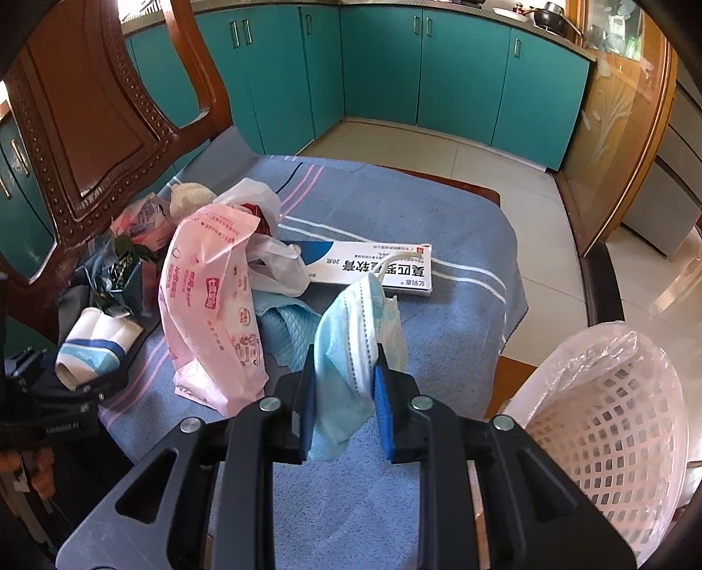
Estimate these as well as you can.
farther from viewpoint the surface at x=315, y=144 vs the surface at x=216, y=426	the surface at x=315, y=144
more remote of the surface at x=342, y=55 and the surface at x=335, y=360	the surface at x=342, y=55
depth reading for the surface at x=362, y=62	41.4 inches
the surface at x=499, y=285 camera depth	7.8 inches
depth at the surface at x=179, y=116	19.6 inches
